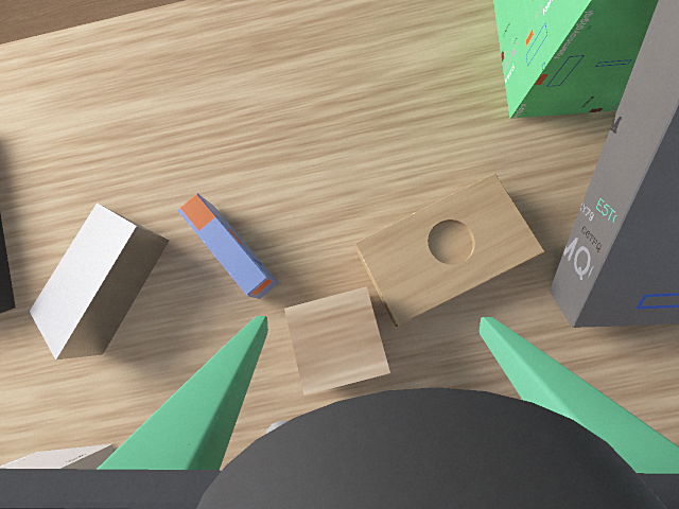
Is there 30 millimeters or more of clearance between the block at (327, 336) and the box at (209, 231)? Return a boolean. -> false
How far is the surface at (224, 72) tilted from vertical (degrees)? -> 90°
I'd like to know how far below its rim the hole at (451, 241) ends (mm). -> 4 millimeters
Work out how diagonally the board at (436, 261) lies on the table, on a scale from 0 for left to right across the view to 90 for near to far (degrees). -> 26°
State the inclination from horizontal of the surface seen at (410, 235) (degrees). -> 0°
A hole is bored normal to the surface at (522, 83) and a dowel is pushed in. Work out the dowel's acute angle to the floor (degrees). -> 0°
